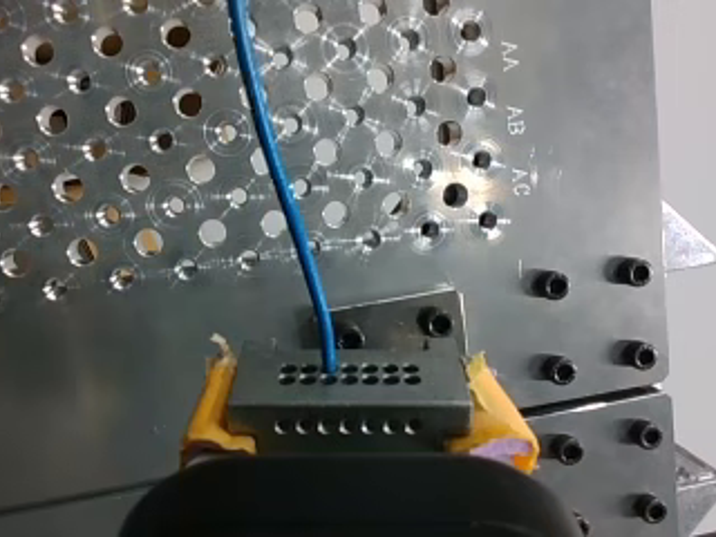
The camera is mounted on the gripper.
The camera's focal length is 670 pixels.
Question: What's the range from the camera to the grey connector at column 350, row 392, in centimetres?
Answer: 12.2 centimetres

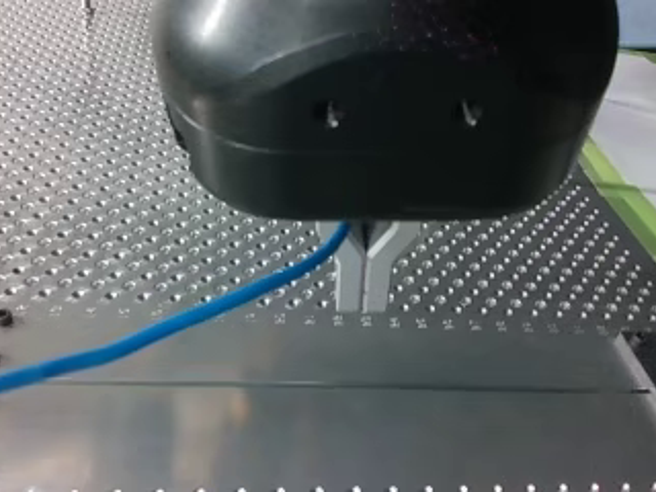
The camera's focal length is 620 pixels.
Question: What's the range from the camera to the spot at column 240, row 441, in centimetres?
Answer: 33.3 centimetres

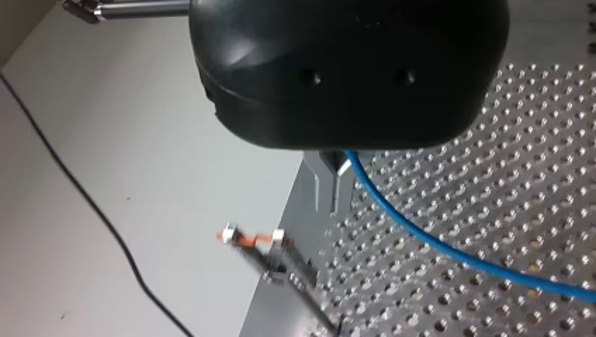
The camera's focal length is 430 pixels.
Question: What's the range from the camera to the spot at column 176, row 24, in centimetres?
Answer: 189.5 centimetres

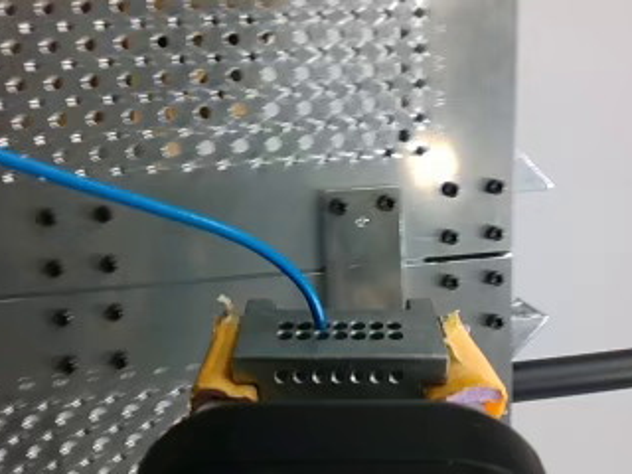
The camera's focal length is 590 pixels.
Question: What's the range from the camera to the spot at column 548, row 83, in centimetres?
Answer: 40.5 centimetres

